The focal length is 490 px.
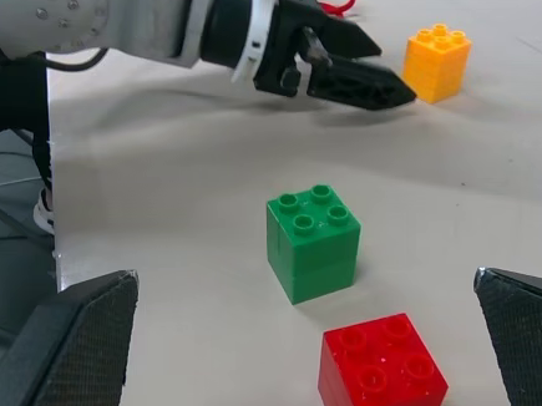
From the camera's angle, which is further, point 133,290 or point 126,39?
point 126,39

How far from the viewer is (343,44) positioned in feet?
1.102

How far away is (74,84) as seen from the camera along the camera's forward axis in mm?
385

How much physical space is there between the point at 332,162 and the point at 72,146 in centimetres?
16.6

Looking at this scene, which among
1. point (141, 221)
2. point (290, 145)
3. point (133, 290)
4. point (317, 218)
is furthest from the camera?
point (290, 145)

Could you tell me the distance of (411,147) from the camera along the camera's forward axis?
0.309m

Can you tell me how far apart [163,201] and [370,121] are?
0.489 feet

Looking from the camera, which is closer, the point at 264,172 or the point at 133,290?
the point at 133,290

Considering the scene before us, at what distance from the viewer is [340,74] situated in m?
0.304

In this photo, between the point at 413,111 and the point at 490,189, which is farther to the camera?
the point at 413,111

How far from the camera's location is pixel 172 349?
0.199m

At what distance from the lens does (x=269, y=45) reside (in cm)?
30.3

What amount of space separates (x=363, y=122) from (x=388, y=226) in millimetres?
102

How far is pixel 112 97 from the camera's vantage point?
36.6cm

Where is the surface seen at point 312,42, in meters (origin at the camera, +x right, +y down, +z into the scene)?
(0.024, -0.095, 0.300)

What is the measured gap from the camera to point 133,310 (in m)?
0.096

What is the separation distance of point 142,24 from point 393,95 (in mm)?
159

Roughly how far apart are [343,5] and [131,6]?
0.248 meters

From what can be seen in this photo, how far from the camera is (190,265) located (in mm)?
235

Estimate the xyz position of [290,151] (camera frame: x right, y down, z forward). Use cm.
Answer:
(1.2, -3.2, 30.7)

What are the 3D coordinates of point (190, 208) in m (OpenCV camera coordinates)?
(-0.044, 0.003, 0.268)

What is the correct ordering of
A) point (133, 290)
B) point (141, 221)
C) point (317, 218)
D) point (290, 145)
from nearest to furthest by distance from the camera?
point (133, 290), point (317, 218), point (141, 221), point (290, 145)

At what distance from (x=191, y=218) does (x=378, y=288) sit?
0.103 m
